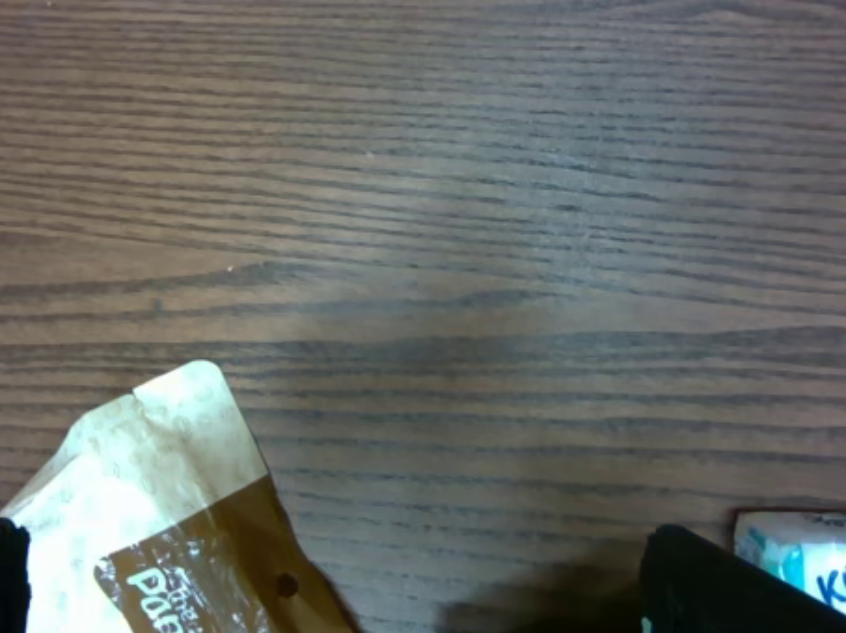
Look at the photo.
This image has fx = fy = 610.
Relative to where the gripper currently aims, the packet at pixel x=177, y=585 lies five centimetres left and eight centimetres down.
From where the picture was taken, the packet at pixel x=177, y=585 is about eighteen centimetres away.
